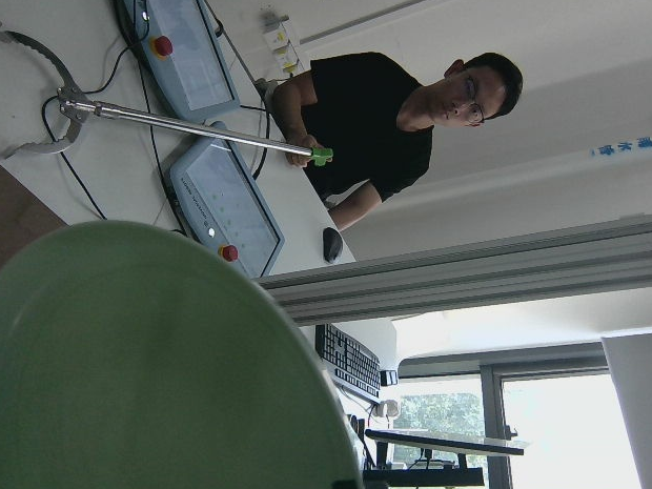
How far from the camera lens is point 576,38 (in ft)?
7.024

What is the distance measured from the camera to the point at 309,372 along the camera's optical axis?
180 millimetres

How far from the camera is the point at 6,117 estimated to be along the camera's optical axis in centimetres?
57.0

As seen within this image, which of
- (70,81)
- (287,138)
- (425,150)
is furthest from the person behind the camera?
(425,150)

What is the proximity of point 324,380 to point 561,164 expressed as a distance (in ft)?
7.886

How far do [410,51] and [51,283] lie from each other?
2406mm

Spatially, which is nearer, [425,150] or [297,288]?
[297,288]

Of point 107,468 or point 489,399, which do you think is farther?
point 489,399

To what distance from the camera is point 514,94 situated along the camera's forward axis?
1.381m

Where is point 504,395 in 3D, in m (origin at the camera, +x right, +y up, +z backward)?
(1.107, -0.941, -3.027)

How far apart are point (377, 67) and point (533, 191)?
125.5cm

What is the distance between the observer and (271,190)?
1.138 m

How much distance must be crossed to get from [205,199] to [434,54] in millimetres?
1858

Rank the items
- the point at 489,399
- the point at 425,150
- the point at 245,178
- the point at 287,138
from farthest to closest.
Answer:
the point at 489,399
the point at 425,150
the point at 287,138
the point at 245,178

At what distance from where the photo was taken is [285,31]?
7.561 feet

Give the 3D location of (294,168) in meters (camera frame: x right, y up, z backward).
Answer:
(-0.081, 0.198, -1.279)

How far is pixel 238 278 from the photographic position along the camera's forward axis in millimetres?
190

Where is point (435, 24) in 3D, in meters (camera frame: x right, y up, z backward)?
(0.504, 1.009, -2.251)

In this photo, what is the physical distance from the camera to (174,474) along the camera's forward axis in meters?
0.201

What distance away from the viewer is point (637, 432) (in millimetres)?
2385

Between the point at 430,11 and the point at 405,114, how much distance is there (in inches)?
38.84

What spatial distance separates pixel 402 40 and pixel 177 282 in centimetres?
239.1

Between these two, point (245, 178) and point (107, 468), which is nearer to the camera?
point (107, 468)
